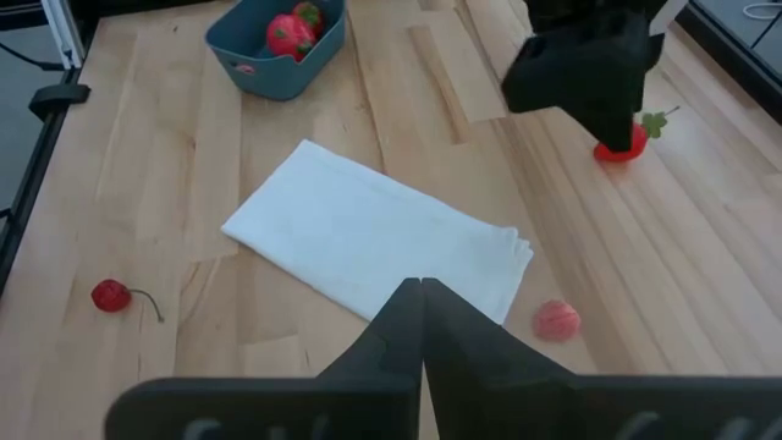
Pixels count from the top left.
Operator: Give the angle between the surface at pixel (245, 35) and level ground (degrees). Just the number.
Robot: 79
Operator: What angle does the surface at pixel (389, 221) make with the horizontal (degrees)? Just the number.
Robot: 2
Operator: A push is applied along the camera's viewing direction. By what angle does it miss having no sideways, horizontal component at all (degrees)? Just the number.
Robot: 32
